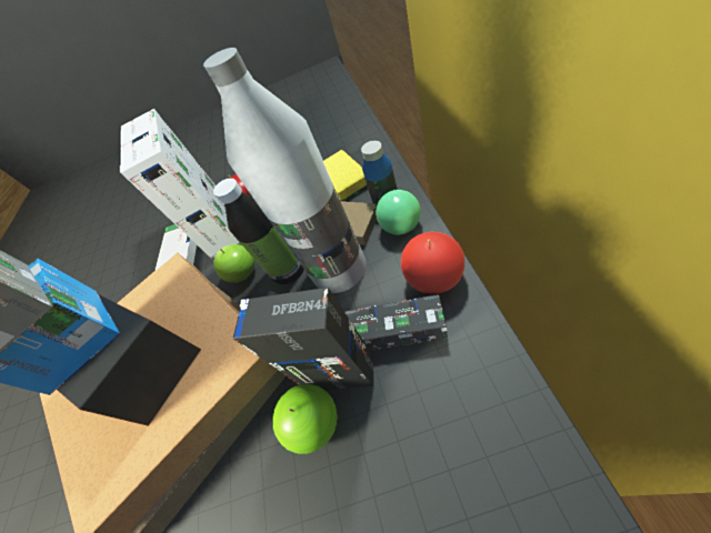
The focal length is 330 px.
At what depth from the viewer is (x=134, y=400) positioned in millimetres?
335

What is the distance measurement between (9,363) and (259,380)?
214 millimetres

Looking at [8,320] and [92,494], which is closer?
[8,320]

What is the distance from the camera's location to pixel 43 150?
3.137 ft

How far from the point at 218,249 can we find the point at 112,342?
0.294 m

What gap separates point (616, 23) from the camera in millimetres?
373

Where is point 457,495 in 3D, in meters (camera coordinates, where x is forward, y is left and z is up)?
(0.316, -0.097, -0.219)

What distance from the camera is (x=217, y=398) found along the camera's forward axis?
35.2 centimetres

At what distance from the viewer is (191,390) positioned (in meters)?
0.366

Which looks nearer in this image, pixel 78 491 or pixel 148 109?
pixel 78 491

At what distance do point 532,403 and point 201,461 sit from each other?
367mm

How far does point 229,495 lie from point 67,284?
0.284 metres

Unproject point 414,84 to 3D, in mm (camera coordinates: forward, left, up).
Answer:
(2244, -404, 1235)

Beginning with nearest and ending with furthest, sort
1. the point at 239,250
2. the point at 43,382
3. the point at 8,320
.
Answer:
1. the point at 8,320
2. the point at 43,382
3. the point at 239,250

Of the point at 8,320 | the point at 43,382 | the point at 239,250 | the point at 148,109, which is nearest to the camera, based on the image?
the point at 8,320

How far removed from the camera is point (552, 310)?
0.788 metres

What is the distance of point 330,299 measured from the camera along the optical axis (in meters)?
0.286

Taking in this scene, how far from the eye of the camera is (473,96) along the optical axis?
2.486 ft

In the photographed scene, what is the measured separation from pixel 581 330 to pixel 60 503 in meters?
0.912

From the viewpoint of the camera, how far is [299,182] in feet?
1.083

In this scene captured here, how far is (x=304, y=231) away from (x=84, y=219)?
0.768 m

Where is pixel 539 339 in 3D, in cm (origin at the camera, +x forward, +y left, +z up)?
(93.4, -52.0, -20.6)

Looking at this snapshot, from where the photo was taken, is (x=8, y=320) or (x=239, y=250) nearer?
(x=8, y=320)
